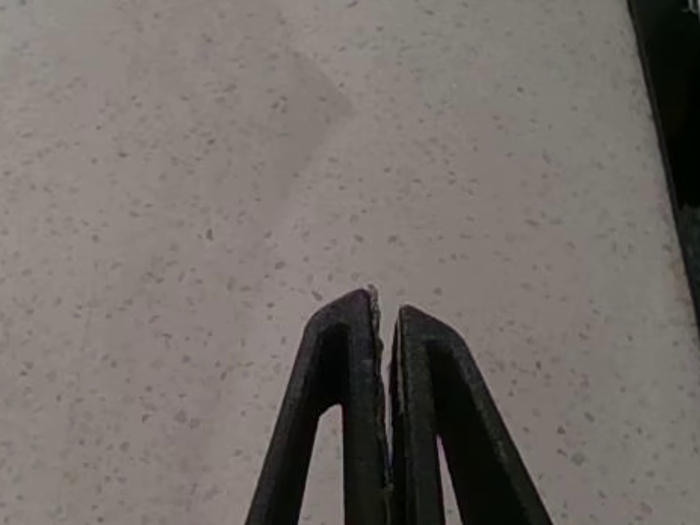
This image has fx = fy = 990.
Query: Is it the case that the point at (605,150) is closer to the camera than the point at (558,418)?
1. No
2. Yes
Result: 1
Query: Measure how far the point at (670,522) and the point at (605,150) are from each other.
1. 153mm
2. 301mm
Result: 1
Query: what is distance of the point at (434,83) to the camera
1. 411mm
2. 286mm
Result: 1
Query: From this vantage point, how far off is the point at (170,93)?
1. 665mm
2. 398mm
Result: 2
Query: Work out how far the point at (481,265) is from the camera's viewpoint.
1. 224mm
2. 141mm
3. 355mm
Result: 3
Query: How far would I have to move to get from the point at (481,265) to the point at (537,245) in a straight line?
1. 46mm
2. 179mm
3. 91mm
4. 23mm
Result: 4
